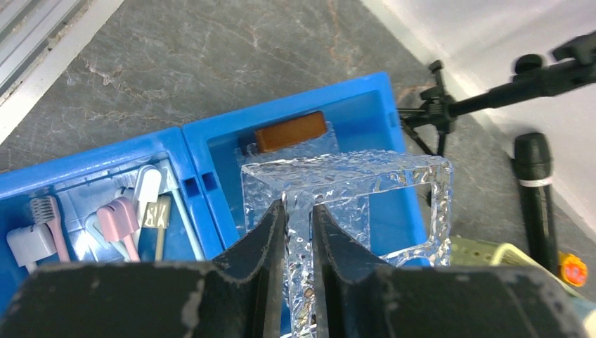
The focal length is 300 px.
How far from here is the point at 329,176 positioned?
156 mm

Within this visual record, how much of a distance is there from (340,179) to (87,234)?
0.739 ft

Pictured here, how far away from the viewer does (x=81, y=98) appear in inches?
9.79

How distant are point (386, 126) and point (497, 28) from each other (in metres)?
0.21

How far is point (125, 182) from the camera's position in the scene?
0.839 ft

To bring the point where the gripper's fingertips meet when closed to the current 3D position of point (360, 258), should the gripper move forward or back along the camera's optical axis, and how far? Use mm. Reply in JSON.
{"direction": "back", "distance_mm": 71}

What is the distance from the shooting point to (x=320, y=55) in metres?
0.33

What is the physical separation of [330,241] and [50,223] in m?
0.25

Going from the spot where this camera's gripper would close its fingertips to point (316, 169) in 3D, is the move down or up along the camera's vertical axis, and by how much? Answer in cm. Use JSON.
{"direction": "up", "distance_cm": 1.9}

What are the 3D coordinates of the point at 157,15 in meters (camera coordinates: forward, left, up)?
(0.269, 0.130, 0.138)

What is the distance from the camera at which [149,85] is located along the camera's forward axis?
0.27 meters

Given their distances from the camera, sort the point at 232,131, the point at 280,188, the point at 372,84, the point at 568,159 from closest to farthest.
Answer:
the point at 280,188 < the point at 232,131 < the point at 372,84 < the point at 568,159

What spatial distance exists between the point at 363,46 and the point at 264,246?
319mm

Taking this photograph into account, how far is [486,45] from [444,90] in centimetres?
7.3

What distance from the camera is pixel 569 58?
213 mm

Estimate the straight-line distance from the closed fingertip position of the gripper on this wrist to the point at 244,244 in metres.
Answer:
0.06

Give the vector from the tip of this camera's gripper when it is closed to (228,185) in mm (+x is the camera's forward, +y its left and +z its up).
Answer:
(127, 65, 5)

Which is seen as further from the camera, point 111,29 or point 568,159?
point 568,159

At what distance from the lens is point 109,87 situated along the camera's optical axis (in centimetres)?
25.6

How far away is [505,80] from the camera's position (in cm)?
37.8

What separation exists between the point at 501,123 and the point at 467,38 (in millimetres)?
147

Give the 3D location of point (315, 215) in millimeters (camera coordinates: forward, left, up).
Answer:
(120, -5, -18)

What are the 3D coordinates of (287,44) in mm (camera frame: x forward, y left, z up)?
(314, 16, 130)

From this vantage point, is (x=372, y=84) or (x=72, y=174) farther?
(x=372, y=84)

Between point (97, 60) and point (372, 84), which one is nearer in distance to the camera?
point (372, 84)

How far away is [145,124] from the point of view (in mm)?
266

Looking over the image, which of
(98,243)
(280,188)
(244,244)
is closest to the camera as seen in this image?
(244,244)
